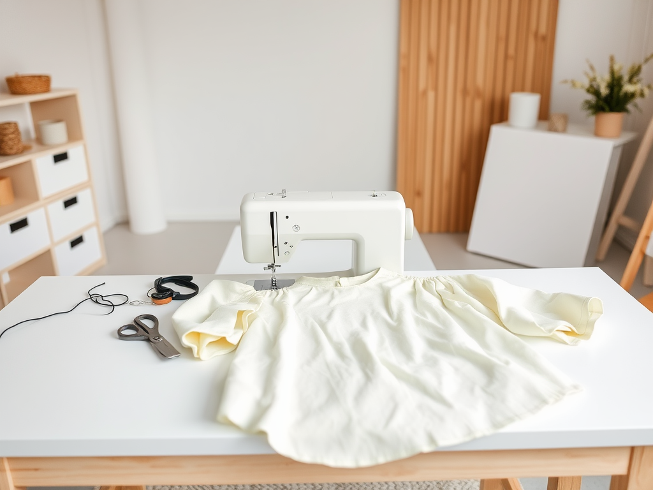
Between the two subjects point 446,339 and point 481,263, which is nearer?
point 446,339

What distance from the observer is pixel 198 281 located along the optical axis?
5.94 feet

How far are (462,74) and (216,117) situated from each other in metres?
1.94

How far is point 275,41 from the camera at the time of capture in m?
4.48

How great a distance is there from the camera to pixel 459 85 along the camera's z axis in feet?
14.1

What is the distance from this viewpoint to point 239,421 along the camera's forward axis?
109cm

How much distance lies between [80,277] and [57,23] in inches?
118

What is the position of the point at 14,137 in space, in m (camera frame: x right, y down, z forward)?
(-1.73, -0.60, 3.24)

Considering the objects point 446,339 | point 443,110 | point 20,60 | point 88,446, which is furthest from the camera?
point 443,110

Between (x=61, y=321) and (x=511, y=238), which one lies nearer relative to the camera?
(x=61, y=321)

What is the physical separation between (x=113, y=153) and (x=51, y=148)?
132cm

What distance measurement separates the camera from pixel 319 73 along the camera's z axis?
4.54m

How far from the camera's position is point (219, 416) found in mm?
1106

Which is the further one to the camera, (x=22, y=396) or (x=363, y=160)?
(x=363, y=160)

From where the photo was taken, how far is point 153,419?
1.14 m

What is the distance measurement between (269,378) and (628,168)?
3.90 metres

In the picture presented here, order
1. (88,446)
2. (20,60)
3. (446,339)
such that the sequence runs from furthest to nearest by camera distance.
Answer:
1. (20,60)
2. (446,339)
3. (88,446)

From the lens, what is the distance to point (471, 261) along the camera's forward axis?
4.07 meters

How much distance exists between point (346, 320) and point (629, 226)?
3067 mm

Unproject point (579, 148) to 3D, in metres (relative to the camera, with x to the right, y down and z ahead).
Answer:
(1.57, -0.60, 3.63)

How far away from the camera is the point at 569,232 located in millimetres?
3729

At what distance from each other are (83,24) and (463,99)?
2.92 metres

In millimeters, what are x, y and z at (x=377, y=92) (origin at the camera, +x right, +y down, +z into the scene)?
(397, -1182, 4527)
